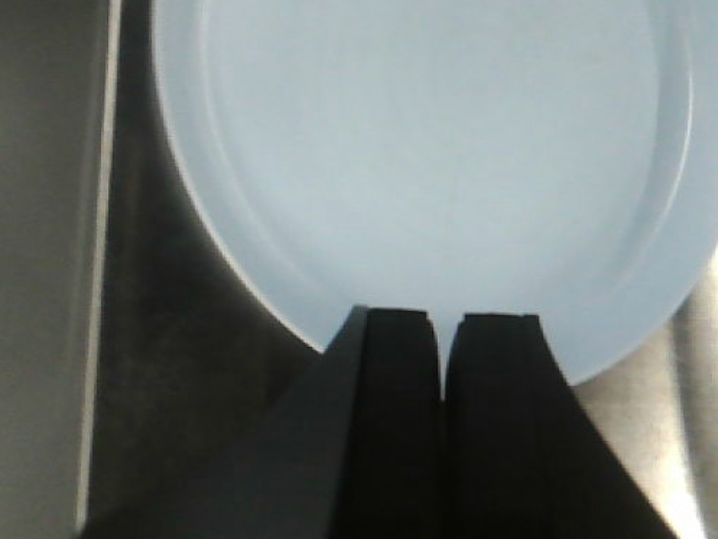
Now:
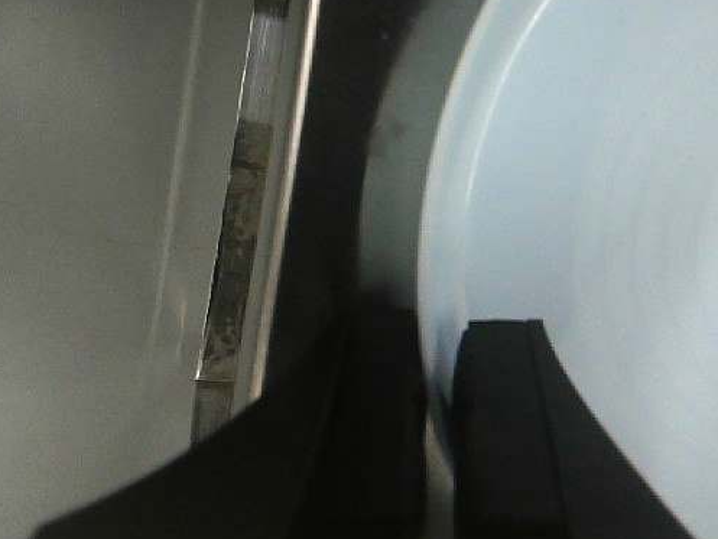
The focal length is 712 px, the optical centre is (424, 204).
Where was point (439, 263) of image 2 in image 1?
[208, 63]
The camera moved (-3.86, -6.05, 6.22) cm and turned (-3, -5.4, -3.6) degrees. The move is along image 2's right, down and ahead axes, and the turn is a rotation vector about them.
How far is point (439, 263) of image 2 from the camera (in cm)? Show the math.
In image 1: (208, 63)
Lens distortion: small
Without the rotation = (208, 63) rotated by (3, 5.4, 3.6) degrees = (288, 16)
Disparity in y = 16 - 263 = -247 px
Pixels from centre = 16 - 204 = -188 px
Depth = (focal length * move down - pixels from centre * move ahead) / disparity = (712 * (-6.05) - (-188) * 6.22) / (-247) = (-4307.6 - (-1169.36)) / (-247) = -3138.24 / (-247) = 12.7 cm
